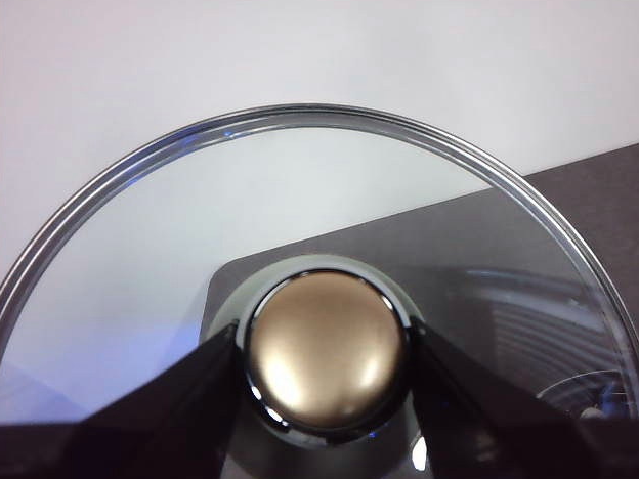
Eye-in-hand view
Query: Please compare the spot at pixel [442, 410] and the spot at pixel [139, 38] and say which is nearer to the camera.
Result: The spot at pixel [442, 410].
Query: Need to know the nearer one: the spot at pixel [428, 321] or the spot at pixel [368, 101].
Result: The spot at pixel [428, 321].
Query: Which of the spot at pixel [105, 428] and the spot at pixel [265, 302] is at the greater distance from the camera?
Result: The spot at pixel [265, 302].
